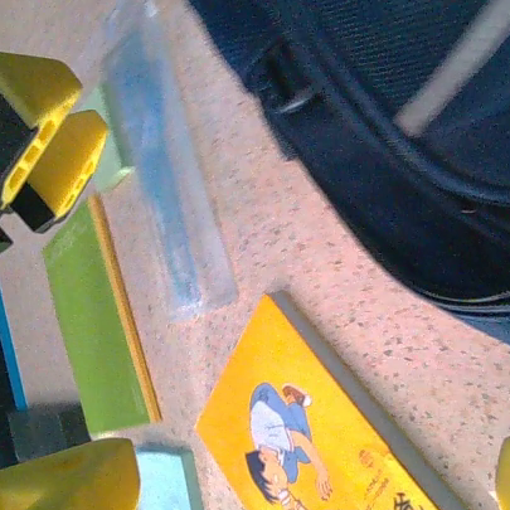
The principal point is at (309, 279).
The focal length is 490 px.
**Question:** Could you estimate how far the orange-yellow book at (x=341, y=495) is from the gripper's fingertips in each direction? Please give signed x, y, z in centimetres, where the axes are x right, y down, z forward.
**Answer:** (1.7, 8.4, 17.6)

